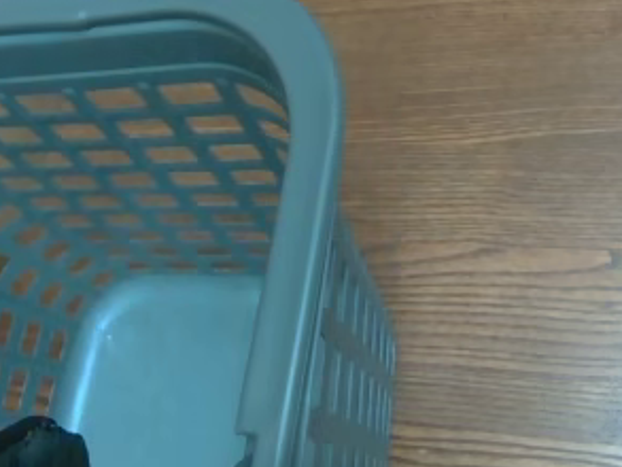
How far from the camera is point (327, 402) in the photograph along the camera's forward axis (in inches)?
10.02

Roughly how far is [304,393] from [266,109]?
138 mm

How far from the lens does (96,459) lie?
49.3 centimetres

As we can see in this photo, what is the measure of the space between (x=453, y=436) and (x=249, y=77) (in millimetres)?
274

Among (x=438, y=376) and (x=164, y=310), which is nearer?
(x=438, y=376)

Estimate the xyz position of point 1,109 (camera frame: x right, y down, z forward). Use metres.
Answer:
(-0.140, -0.057, 0.335)

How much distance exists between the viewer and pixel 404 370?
455 mm

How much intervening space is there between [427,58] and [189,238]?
0.240 metres

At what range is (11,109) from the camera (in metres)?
0.323

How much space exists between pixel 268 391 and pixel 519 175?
1.130 ft

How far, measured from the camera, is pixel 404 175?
0.507 meters

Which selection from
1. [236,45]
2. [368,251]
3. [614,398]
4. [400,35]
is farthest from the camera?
[400,35]

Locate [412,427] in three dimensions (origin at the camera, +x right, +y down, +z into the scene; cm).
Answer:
(6.6, 12.4, 44.0)

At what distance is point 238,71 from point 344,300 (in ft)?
0.323

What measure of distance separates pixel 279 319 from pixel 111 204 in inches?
9.69

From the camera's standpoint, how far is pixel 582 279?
0.434m

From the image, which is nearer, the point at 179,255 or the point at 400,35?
the point at 179,255

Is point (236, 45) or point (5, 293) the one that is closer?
point (236, 45)

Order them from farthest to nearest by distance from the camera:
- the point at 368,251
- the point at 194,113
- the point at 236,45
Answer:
the point at 368,251, the point at 194,113, the point at 236,45

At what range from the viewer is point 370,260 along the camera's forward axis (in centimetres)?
49.1

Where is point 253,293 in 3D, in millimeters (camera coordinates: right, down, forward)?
(-38, 41, 486)

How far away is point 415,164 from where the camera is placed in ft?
1.666

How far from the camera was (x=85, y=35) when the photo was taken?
265 millimetres
